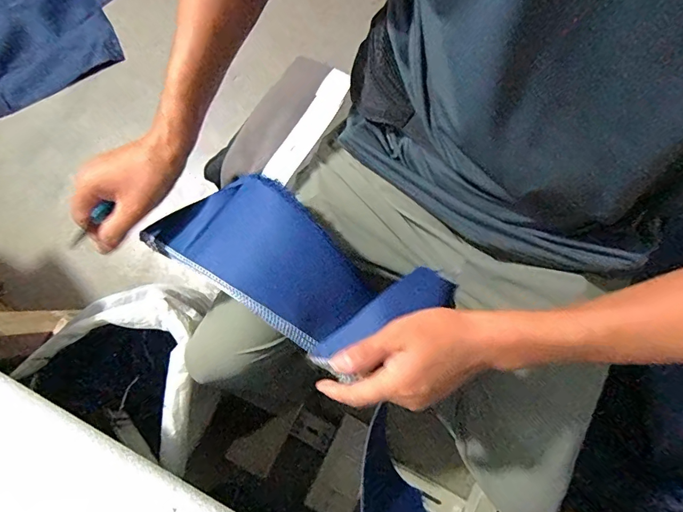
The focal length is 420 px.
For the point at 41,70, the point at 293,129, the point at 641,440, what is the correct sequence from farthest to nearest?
the point at 41,70 > the point at 641,440 > the point at 293,129

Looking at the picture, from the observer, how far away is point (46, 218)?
117.6 cm

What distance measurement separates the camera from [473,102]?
1.088ft

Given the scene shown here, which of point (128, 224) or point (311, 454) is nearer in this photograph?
point (128, 224)

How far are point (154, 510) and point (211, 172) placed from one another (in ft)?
1.719

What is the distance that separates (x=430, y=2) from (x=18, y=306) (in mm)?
1170

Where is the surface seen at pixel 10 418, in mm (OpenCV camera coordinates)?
(-295, 145, 372)

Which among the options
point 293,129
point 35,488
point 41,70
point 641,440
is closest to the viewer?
point 35,488

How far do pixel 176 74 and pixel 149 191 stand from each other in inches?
4.47

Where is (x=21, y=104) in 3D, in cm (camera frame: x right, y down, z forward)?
(-93.0, -44.2, 121.5)

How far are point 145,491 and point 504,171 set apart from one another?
1.373 feet

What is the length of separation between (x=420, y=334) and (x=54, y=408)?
1.126ft

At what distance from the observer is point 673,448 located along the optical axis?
84.7 centimetres

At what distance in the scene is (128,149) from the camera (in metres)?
0.415

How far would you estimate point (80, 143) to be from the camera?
47.94 inches

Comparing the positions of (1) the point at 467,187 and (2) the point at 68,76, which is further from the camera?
(2) the point at 68,76

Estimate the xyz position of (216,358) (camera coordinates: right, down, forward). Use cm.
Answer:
(-15.3, 12.5, 51.0)

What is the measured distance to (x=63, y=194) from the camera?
3.794ft

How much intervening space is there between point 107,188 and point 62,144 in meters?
1.022

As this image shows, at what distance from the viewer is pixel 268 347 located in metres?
0.504

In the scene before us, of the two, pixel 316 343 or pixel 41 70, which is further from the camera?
pixel 41 70

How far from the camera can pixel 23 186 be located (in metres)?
1.163

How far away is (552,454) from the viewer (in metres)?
0.503
